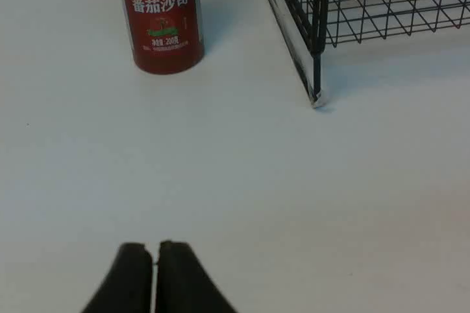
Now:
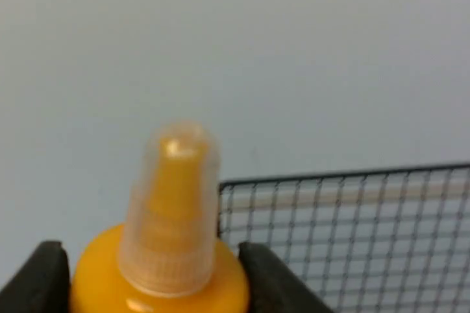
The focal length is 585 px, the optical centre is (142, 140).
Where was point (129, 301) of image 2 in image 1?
moved
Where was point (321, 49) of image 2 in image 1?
out of view
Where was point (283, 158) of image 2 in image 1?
out of view
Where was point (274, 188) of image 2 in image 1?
out of view
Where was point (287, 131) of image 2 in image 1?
out of view
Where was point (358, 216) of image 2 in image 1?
out of view
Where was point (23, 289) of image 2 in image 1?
on the gripper
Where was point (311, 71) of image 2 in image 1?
out of view
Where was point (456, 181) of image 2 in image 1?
out of view
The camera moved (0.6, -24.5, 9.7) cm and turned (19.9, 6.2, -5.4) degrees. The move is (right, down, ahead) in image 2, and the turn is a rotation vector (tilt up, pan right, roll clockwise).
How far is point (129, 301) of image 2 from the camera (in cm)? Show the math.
Match in image 1: it moved, so can't triangulate
Estimated depth ≈ 9.2 cm
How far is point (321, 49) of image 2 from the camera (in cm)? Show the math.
Match in image 1: out of view, so can't triangulate
Estimated depth ≈ 36.7 cm
